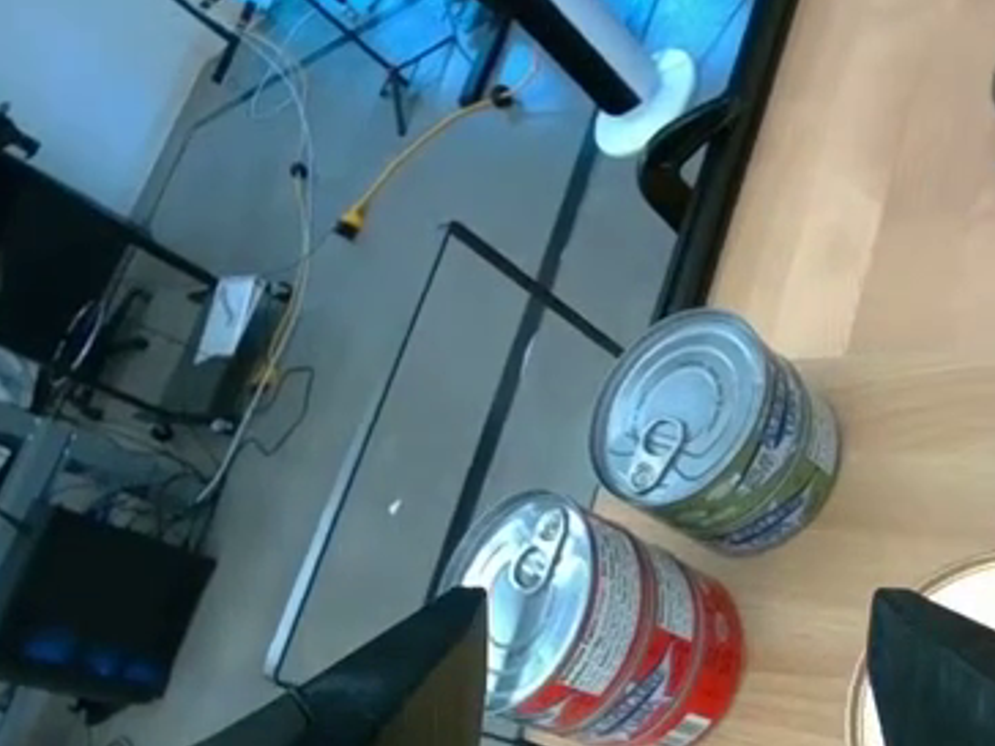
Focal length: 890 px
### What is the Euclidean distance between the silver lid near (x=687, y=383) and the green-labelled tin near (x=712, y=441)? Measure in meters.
0.032 m

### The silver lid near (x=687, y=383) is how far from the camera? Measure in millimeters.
353 mm

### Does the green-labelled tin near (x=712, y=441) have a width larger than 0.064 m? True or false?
true

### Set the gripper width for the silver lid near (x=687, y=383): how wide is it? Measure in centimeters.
8.3 cm

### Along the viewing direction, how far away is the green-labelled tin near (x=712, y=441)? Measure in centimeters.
33.3 cm

